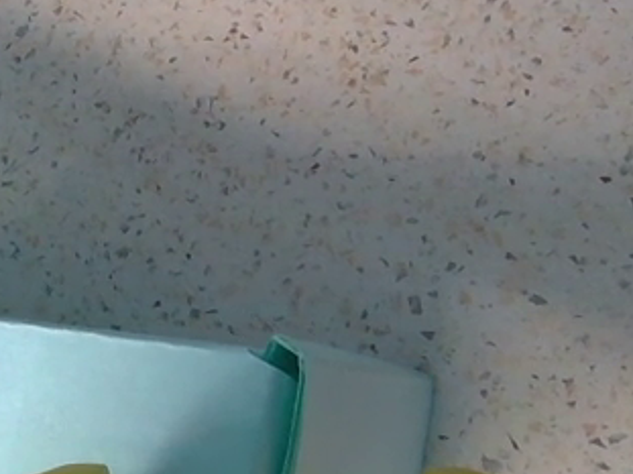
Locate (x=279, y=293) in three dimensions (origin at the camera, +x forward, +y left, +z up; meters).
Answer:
(0.208, 0.010, -0.015)

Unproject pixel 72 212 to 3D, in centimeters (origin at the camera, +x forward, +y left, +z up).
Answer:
(23.1, 7.2, 0.7)

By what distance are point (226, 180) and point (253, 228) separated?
0.054 feet

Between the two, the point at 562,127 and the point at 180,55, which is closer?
the point at 562,127

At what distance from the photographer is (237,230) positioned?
215 mm

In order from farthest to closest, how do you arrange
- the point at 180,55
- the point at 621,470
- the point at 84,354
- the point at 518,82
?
the point at 180,55 → the point at 518,82 → the point at 621,470 → the point at 84,354

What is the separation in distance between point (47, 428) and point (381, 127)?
130 millimetres

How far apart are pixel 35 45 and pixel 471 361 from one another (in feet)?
0.539

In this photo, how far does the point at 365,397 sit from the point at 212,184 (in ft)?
0.349

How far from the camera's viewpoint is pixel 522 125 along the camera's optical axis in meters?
0.198

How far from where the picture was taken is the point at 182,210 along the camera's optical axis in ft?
0.724

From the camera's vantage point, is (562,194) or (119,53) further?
(119,53)

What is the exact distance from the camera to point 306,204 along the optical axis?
0.690ft

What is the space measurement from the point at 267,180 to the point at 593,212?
0.082 metres

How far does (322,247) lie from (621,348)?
0.242 ft

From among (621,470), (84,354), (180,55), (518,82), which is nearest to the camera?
(84,354)

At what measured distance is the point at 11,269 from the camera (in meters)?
0.233

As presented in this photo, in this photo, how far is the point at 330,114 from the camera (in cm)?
21.3

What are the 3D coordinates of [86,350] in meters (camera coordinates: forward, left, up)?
(0.104, 0.030, -0.015)

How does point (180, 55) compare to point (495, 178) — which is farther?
point (180, 55)

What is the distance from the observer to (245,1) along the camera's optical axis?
0.227m

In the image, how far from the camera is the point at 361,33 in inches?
8.47

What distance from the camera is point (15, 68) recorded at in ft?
0.812
